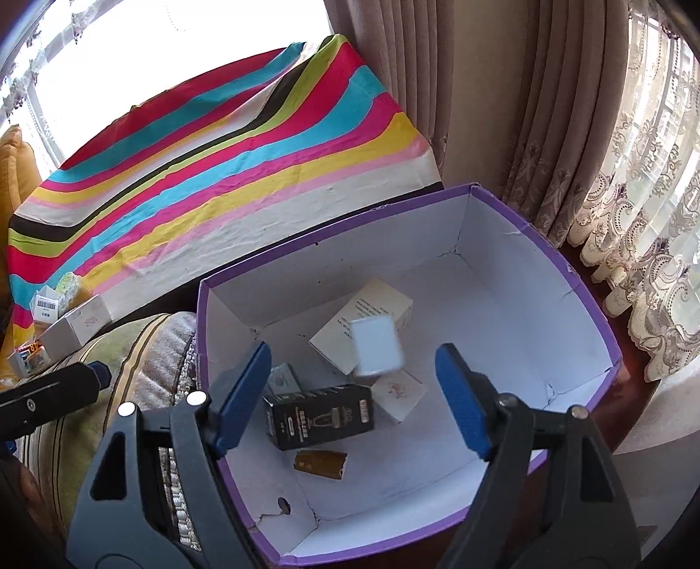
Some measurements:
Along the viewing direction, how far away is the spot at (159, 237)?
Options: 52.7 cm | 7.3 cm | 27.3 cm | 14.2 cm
27.3 cm
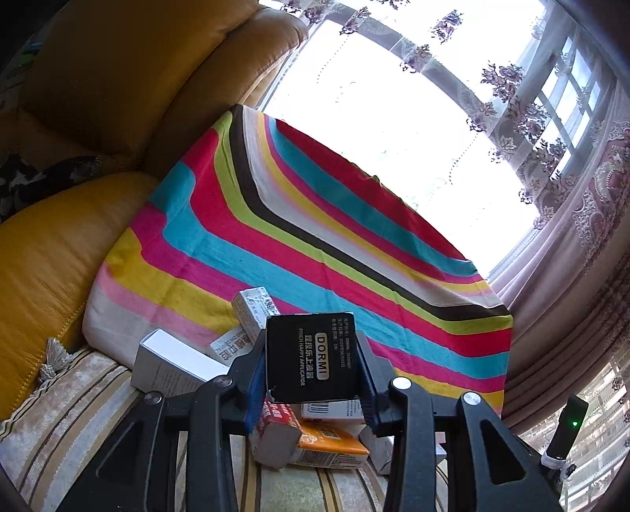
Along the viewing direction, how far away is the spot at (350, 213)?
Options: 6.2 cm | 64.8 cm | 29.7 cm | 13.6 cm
64.8 cm
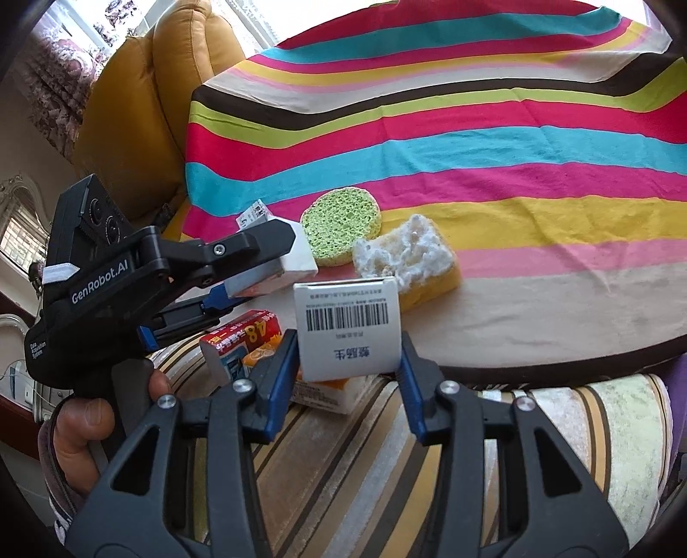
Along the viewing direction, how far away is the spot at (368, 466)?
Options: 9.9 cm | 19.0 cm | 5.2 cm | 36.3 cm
9.9 cm
